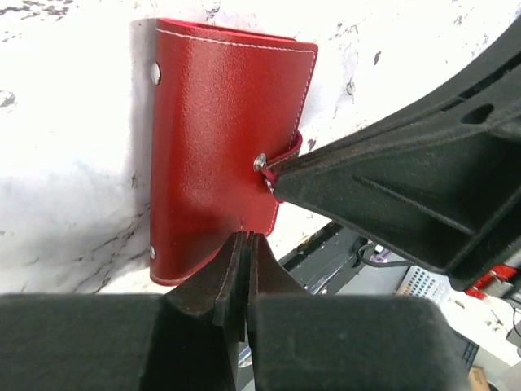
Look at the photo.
whats the distance gripper tips -> the red card holder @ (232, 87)
Distance is 2.7 inches.
